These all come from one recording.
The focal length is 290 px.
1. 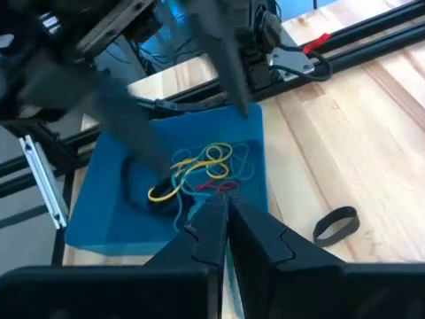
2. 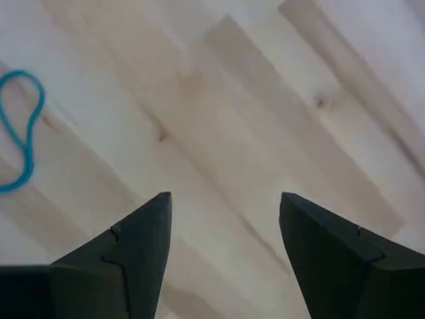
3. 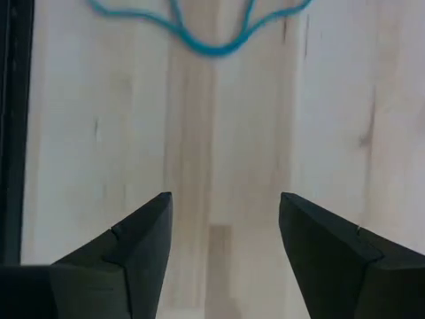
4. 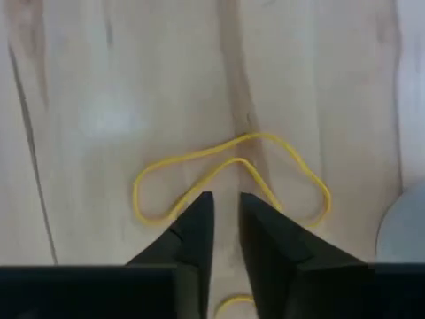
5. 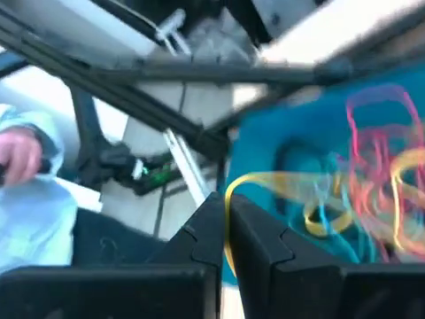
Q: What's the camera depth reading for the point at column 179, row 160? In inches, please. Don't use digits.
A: sixteen inches
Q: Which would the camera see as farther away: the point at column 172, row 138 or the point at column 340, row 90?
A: the point at column 172, row 138
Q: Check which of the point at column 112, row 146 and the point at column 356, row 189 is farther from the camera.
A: the point at column 112, row 146
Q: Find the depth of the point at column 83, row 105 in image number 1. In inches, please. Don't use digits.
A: five inches
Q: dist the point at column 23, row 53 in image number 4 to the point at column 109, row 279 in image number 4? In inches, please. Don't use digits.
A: seven inches
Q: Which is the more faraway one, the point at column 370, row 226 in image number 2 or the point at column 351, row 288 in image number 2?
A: the point at column 370, row 226 in image number 2
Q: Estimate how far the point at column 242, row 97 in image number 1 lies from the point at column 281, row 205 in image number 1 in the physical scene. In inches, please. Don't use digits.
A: ten inches
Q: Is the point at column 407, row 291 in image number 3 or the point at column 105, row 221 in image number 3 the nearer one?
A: the point at column 407, row 291 in image number 3
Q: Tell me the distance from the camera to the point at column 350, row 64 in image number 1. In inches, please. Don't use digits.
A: eighteen inches
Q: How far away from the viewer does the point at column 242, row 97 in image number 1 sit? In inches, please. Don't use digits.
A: five inches
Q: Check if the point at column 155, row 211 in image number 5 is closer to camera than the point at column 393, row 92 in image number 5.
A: no
